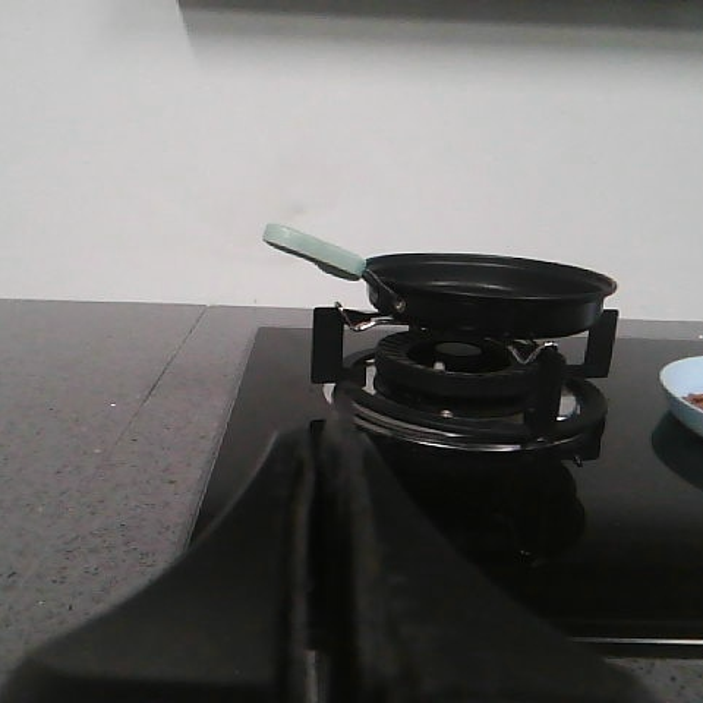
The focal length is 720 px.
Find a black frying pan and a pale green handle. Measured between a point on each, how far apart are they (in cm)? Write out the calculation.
Black frying pan: pixel (491, 311), depth ≈ 39.4 cm
Pale green handle: pixel (344, 264), depth ≈ 41.7 cm
Offset in the image plane ≈ 8.4 cm
Depth offset = 41.7 - 39.4 = 2.3 cm
Distance = sqrt(offset in the image plane^2 + depth offset^2) = sqrt(8.4^2 + 2.3^2) = 8.7 cm
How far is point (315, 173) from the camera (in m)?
0.71
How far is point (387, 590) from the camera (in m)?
0.07
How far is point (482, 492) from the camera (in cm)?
36.1
